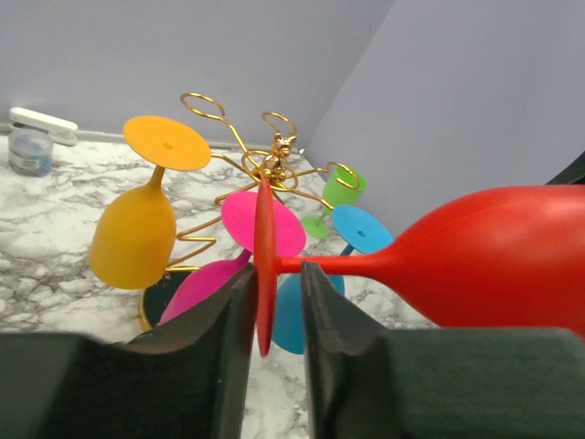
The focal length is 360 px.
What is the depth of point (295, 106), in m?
1.025
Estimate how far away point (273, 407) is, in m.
0.513
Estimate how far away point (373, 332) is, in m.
0.077
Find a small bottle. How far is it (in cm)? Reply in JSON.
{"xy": [29, 145], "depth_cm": 55.9}
